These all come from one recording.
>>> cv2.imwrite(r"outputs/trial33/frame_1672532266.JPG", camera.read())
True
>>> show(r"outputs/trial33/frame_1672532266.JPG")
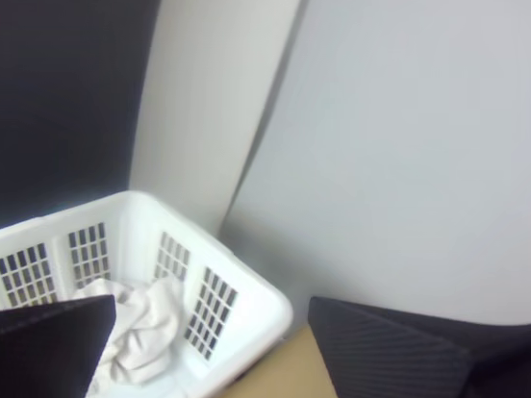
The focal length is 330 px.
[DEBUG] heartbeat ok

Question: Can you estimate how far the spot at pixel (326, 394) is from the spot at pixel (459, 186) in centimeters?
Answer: Somewhere around 43.6 centimetres.

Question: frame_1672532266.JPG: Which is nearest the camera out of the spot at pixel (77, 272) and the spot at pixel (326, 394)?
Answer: The spot at pixel (326, 394), by the look of it.

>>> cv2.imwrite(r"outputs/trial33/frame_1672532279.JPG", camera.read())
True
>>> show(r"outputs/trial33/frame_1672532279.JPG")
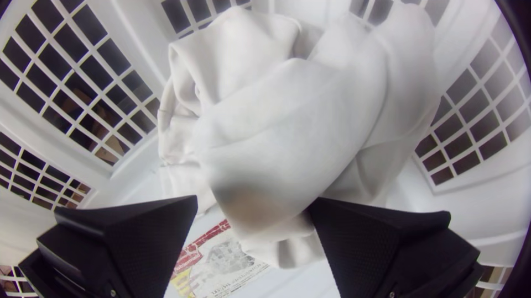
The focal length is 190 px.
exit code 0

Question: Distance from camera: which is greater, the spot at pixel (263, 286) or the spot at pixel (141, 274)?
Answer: Probably the spot at pixel (263, 286).

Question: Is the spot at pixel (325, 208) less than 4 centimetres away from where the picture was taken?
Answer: no

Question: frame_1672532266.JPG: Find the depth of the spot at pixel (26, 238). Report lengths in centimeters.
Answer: Roughly 46.1 centimetres from the viewpoint.

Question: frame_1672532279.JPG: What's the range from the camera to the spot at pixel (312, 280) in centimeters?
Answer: 16.6 centimetres from the camera.

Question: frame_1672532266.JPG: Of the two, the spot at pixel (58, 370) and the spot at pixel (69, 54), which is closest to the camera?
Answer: That would be the spot at pixel (58, 370).

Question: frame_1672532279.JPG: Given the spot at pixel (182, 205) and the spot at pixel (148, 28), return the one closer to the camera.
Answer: The spot at pixel (182, 205) is closest.

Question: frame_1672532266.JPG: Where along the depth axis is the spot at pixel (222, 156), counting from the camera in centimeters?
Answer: Approximately 96.1 centimetres.

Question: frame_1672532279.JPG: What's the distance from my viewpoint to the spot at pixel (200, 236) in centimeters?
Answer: The camera is 19.0 centimetres from the spot at pixel (200, 236).

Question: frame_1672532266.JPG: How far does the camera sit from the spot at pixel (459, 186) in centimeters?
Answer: It's 55.4 centimetres away.

